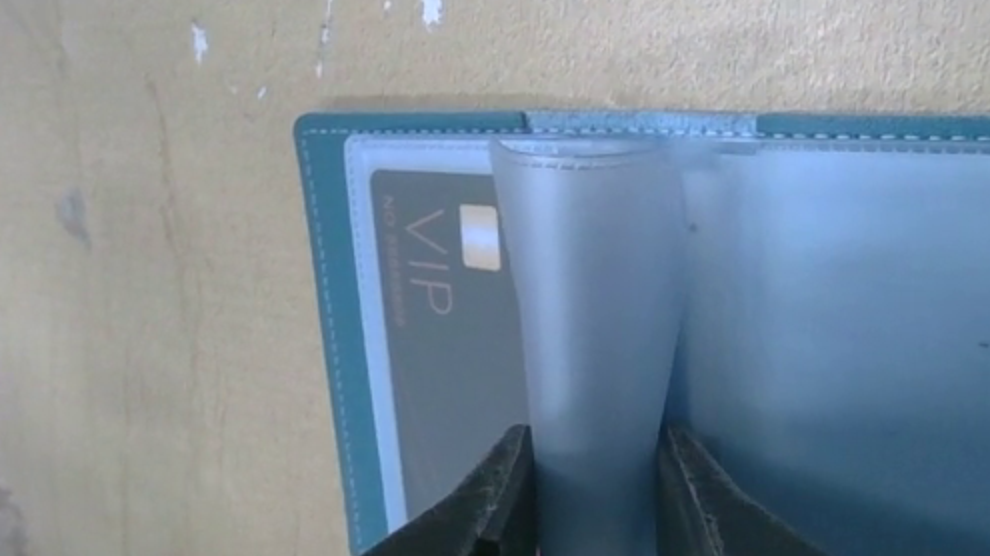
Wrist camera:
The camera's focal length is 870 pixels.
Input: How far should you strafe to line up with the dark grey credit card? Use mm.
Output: Roughly 27 millimetres to the left for the dark grey credit card.
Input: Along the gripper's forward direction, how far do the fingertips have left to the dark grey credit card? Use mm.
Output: 27 millimetres in the pointing direction.
